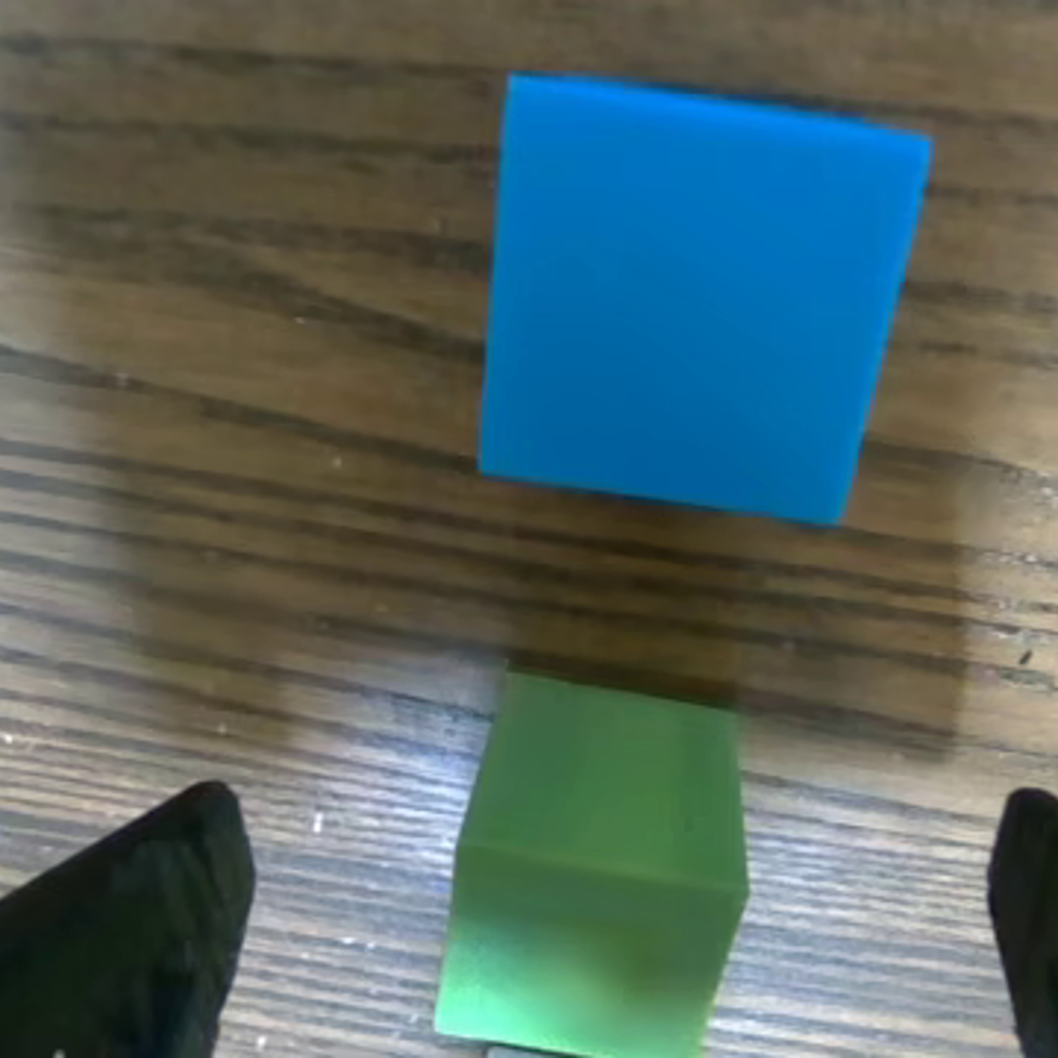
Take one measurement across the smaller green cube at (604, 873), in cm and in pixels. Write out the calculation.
True size ≈ 2.6 cm
Endpoints: (456, 849), (748, 898)
Apparent size = √((748 - 456)² + (898 - 849)²) = 296 px
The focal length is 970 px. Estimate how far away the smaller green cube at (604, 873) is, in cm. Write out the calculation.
Depth = focal length · true size / apparent size = 970 · 2.6 / 296 = 8.5 cm
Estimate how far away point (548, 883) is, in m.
0.084
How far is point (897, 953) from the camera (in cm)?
12.0
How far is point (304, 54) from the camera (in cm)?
8.1
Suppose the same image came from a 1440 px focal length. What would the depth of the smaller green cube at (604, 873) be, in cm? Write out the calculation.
Depth = focal length · true size / apparent size = 1440 · 2.6 / 296 = 12.6 cm
